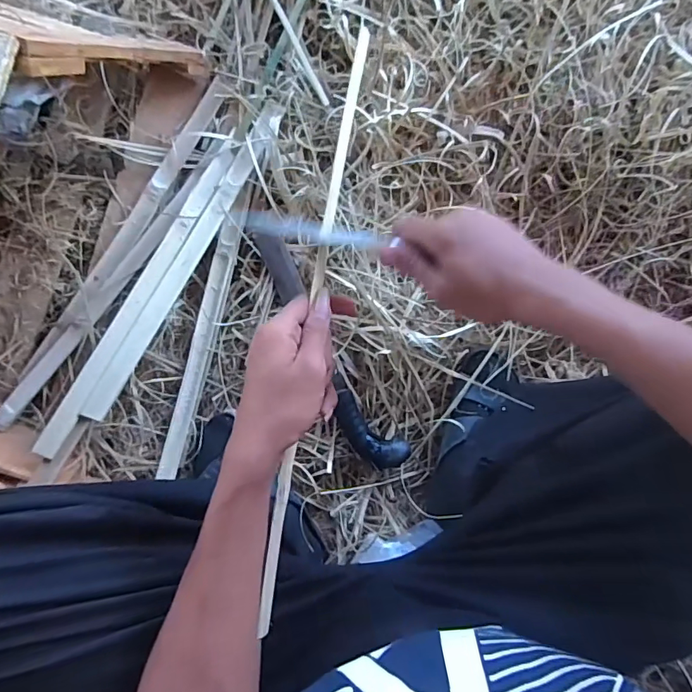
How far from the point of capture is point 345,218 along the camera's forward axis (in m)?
0.63

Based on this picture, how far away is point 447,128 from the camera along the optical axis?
2.029ft

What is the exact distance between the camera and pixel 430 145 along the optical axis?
2.106 feet

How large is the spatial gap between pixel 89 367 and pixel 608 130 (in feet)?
2.32

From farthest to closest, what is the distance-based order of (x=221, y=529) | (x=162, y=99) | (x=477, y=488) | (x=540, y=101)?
(x=162, y=99) > (x=540, y=101) > (x=477, y=488) > (x=221, y=529)

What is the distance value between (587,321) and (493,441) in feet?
0.92

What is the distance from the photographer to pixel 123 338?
609 millimetres

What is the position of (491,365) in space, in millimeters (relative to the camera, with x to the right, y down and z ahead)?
(198, 27, 645)

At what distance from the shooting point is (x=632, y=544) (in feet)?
1.15

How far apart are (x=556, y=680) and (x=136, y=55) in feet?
2.13

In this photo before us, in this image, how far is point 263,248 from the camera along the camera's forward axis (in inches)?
26.64

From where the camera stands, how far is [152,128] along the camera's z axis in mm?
674

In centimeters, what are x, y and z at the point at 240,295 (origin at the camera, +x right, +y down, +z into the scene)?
(-15.4, -7.4, 69.0)

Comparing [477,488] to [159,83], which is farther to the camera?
[159,83]

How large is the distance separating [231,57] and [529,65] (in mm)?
407

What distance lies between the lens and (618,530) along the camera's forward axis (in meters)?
0.36

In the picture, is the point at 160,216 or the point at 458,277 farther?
the point at 160,216

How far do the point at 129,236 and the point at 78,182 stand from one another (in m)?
0.10

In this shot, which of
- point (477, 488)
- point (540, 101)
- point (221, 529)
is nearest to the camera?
point (221, 529)

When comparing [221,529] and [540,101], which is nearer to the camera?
[221,529]

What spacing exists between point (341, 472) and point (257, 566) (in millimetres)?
331

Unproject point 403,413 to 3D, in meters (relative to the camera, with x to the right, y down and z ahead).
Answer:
(0.081, 0.094, 0.662)

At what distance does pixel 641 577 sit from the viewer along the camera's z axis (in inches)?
13.57
